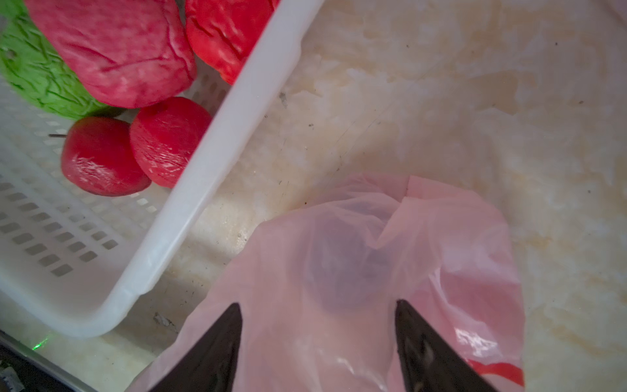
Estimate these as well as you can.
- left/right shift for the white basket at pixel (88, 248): Left by 15.5 cm.
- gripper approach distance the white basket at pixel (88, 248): 5.5 cm.
